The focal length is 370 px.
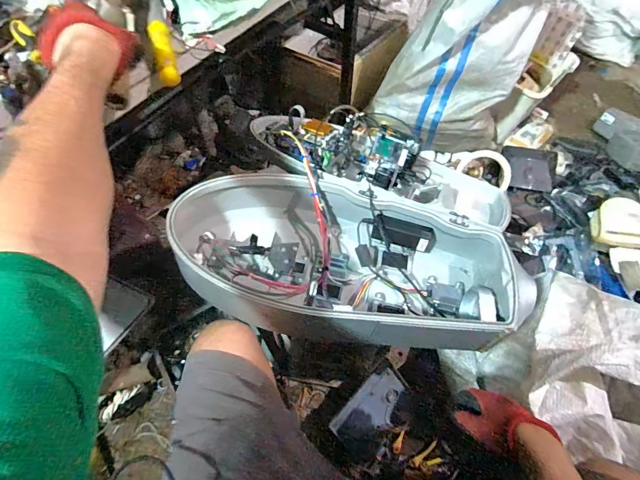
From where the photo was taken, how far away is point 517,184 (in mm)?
1299

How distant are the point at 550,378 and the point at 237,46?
1324 mm

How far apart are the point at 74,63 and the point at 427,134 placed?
106.0cm

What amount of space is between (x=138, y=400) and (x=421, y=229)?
807 millimetres

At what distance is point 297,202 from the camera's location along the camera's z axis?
0.792 m

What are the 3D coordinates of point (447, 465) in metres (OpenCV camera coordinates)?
(0.290, 0.513, 0.844)

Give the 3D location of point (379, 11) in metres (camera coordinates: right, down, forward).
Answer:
(0.226, -0.870, 1.411)

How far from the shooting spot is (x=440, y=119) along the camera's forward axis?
3.848 ft

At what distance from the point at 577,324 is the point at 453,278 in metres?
0.227

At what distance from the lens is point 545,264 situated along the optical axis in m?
1.093

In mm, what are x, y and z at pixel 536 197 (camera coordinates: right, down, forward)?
(747, -145, 1280)

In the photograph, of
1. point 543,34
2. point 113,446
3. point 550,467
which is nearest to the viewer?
point 550,467

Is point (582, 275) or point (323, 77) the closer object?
point (582, 275)

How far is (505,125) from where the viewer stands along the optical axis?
131.2cm

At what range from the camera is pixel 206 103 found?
138.5 centimetres

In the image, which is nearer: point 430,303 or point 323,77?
point 430,303

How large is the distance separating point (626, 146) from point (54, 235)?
1.625 m

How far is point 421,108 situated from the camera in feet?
3.803

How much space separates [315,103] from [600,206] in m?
0.991

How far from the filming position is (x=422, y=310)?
71.0 cm

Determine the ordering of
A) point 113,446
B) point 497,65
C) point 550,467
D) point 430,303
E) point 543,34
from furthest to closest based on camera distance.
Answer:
point 543,34
point 497,65
point 113,446
point 430,303
point 550,467

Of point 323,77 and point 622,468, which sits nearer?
point 622,468

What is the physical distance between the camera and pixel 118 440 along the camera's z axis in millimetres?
895
